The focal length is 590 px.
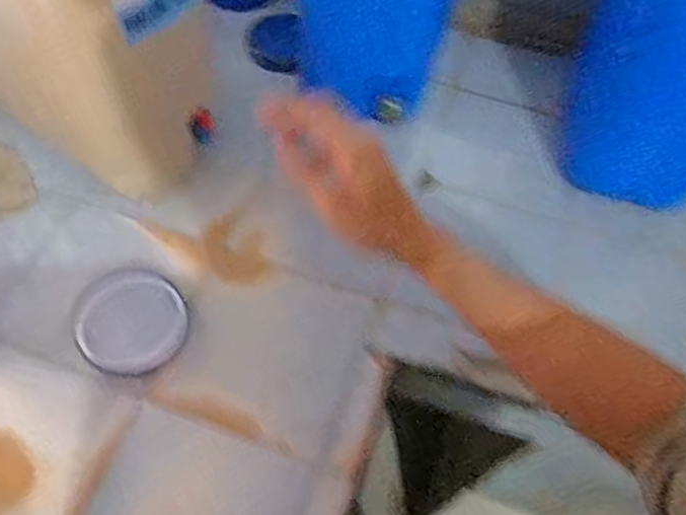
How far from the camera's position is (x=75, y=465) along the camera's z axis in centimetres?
56.3

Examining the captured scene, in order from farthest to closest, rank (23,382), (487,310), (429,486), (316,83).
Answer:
(429,486)
(316,83)
(23,382)
(487,310)

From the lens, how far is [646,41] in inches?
35.75

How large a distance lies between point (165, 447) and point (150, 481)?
3.3cm

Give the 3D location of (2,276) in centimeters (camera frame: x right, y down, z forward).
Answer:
(-39.0, 2.2, 65.4)

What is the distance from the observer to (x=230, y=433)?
1.960 ft

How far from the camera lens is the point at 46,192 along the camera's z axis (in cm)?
72.3

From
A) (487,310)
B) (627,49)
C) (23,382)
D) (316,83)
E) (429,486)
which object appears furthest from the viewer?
(429,486)

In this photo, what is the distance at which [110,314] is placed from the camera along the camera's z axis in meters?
0.623

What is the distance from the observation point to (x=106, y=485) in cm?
55.1

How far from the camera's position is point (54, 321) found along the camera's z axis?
633mm

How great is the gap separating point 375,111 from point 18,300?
520 mm

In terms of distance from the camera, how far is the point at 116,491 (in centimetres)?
54.8

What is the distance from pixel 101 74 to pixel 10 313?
0.926 ft

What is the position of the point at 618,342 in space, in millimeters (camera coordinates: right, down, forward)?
(199, 61, 443)

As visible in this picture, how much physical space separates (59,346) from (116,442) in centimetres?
12.6

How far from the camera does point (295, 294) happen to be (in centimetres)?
67.3

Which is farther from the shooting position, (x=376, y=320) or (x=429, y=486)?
(x=429, y=486)

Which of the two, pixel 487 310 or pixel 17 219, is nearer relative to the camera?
pixel 487 310

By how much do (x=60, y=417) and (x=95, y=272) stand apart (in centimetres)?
16.8

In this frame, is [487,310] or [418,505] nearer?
[487,310]

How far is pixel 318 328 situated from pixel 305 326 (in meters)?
0.015

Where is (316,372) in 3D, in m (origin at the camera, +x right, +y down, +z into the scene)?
(-0.029, 0.127, 0.651)
